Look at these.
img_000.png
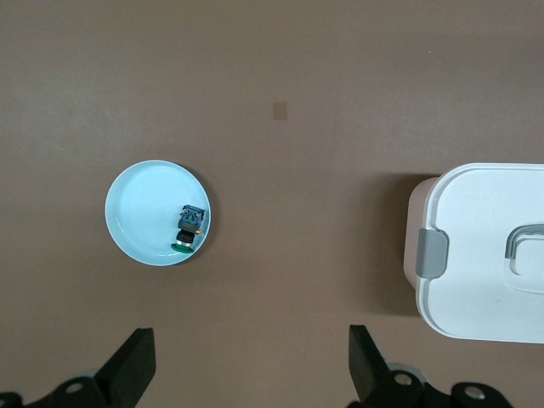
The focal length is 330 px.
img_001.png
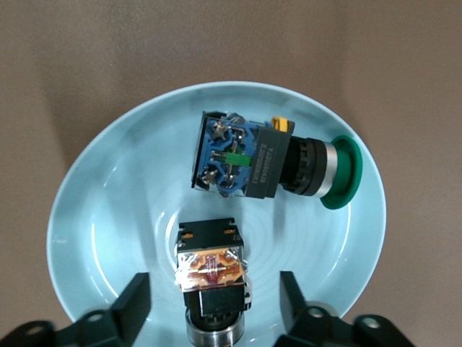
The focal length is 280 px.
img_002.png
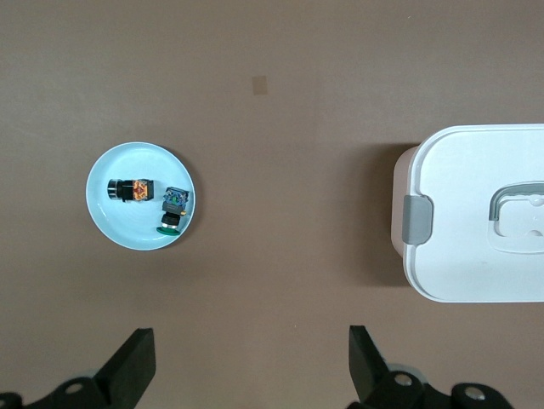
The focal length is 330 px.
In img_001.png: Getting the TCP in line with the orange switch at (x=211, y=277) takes 0.1cm to the left and 1.3cm up.
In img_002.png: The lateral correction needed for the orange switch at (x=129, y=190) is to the left.
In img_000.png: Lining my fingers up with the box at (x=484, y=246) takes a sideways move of 28.5cm to the right.
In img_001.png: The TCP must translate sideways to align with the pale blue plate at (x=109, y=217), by 5.7cm to the left.
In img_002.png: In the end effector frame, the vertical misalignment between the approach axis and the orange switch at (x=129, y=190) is 5.8cm up.
